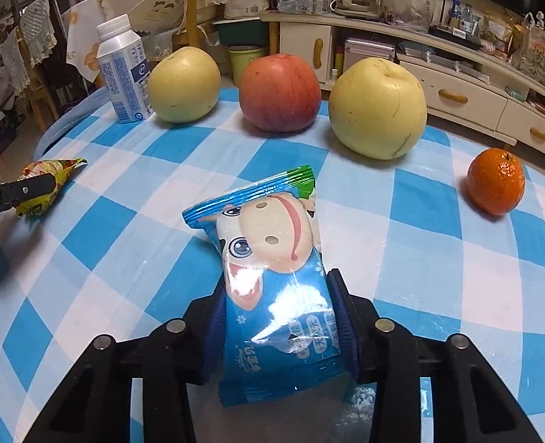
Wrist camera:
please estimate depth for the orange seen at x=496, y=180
13.0 cm from the camera.
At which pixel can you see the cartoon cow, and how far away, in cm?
x=270, y=245, 11.3 cm
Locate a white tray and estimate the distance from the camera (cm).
I can't tell, because I don't see any white tray.
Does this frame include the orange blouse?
No.
